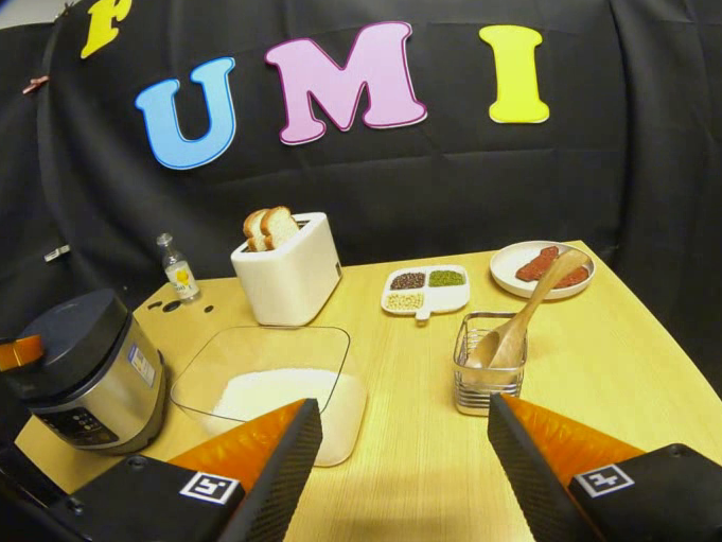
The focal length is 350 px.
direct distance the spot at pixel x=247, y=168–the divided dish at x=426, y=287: 22.6 inches.
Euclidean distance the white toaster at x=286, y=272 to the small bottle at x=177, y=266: 14.7 inches.
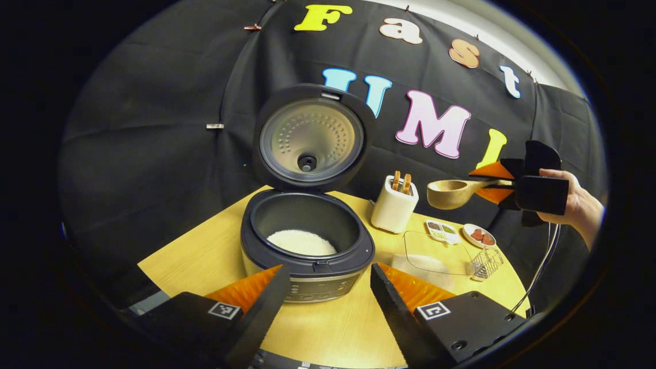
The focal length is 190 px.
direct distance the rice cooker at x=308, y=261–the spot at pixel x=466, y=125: 38.0 inches.
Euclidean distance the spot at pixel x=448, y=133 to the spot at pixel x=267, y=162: 32.4 inches.
